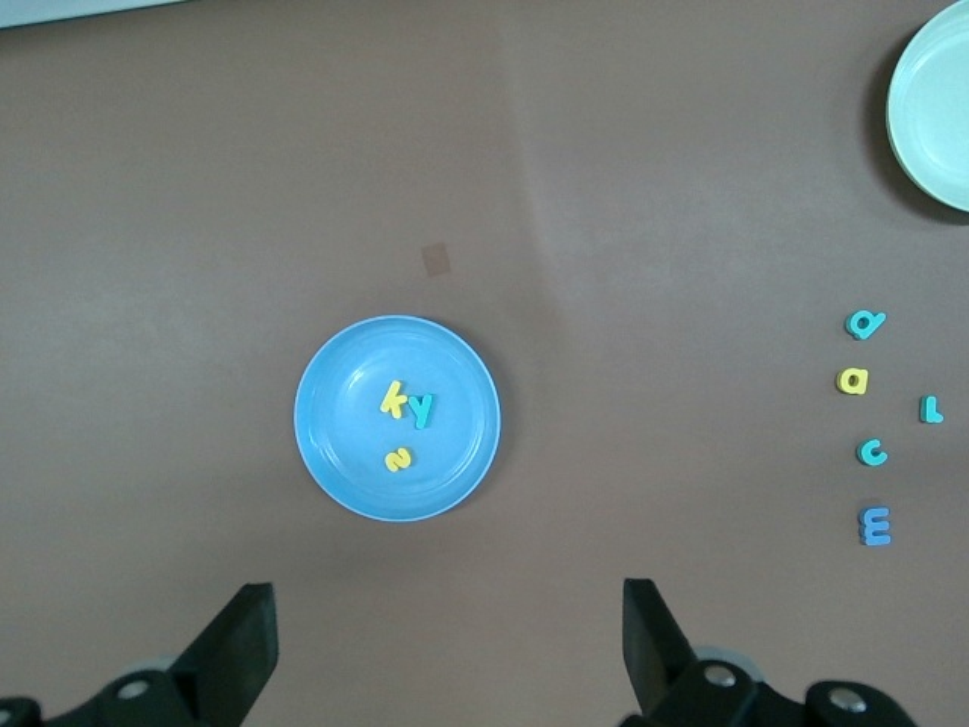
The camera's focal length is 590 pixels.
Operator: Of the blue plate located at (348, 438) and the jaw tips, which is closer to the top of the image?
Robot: The blue plate located at (348, 438) is nearer the top of the image than the jaw tips.
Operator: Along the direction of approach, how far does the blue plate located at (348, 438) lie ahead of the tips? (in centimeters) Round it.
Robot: Around 41 cm forward.
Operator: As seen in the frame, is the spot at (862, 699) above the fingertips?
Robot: No.
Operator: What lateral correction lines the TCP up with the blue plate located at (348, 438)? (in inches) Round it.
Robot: It comes to 5 in to the left.
